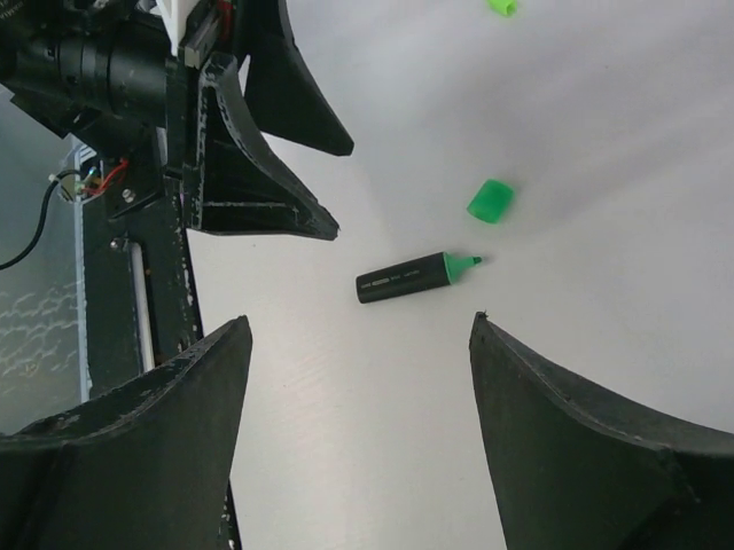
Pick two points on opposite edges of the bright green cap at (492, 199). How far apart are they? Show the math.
Real size ≈ 3.4 cm
Edge pixels: (479, 219), (503, 183)
Size in the image = √((503 - 479)² + (219 - 183)²) = 43 px
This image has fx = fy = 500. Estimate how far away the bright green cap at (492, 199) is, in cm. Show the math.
Distance = focal length · real size / size in the image = 500 · 3.4 / 43 = 39.5 cm
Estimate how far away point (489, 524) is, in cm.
31.0
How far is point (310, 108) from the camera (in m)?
0.32
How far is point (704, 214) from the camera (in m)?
0.34
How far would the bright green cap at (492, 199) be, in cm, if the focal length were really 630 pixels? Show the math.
Distance = focal length · real size / size in the image = 630 · 3.4 / 43 = 49.8 cm
